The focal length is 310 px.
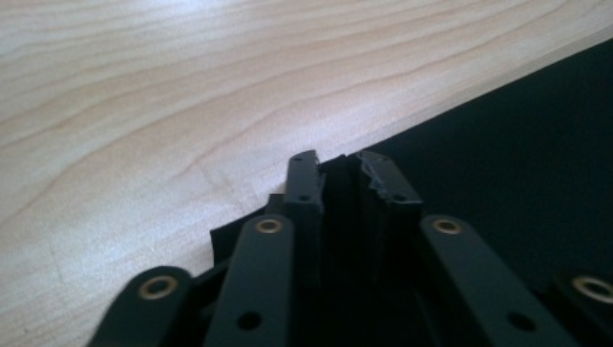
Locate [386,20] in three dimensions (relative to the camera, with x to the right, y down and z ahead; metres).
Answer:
(0.039, -0.075, 0.153)

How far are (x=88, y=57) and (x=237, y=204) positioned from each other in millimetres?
79

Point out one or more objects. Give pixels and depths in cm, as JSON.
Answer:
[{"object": "black fabric", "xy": [340, 188], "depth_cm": 10.1}]

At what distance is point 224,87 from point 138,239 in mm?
64

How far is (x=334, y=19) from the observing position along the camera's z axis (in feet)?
0.481

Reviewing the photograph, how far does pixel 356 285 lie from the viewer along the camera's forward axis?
0.297ft

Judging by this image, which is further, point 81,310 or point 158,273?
point 81,310

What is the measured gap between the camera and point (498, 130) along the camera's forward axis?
140 millimetres

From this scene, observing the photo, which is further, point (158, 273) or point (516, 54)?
point (516, 54)

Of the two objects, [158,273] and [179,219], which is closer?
[158,273]

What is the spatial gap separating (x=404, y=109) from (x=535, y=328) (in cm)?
10.7

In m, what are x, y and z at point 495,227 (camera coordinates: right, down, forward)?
(0.070, 0.020, 0.116)

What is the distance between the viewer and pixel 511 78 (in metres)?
0.159

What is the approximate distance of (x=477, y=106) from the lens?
0.143 metres

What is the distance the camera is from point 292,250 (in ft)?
0.211

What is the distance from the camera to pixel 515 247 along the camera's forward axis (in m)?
0.117

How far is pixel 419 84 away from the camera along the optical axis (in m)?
0.146

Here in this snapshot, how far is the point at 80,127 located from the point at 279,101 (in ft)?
0.237
